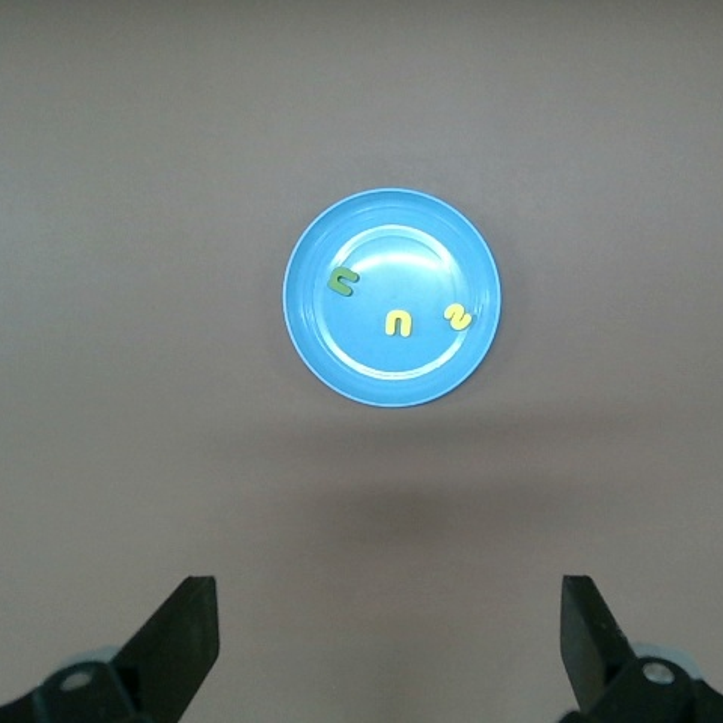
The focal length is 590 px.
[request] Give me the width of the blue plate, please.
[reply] 0.201 m
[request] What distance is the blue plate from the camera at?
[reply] 0.550 m
